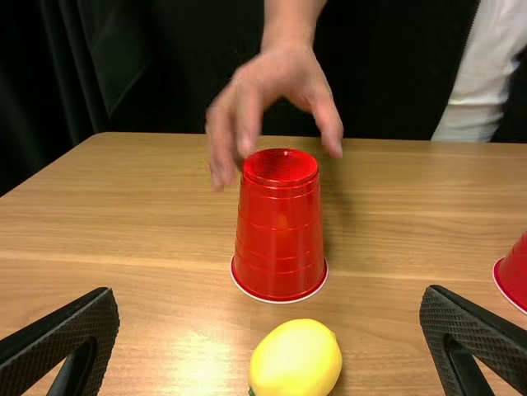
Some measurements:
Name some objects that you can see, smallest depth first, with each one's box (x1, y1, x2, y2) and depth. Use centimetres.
yellow lemon: [250, 318, 343, 396]; 19.5 cm
red plastic cup: [231, 148, 328, 303]; 26.4 cm

